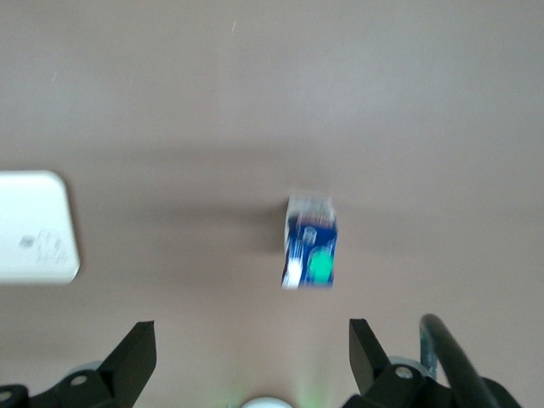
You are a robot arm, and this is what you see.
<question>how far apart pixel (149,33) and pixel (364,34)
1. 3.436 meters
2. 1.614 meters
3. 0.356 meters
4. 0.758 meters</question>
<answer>3. 0.356 meters</answer>
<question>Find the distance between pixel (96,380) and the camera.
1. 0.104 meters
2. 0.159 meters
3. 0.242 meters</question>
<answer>1. 0.104 meters</answer>
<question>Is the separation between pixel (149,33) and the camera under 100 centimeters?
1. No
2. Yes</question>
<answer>2. Yes</answer>
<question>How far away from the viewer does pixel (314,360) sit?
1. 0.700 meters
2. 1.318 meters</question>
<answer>1. 0.700 meters</answer>
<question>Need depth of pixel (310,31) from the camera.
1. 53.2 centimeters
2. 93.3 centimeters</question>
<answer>1. 53.2 centimeters</answer>
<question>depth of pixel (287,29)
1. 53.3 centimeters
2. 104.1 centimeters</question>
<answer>1. 53.3 centimeters</answer>
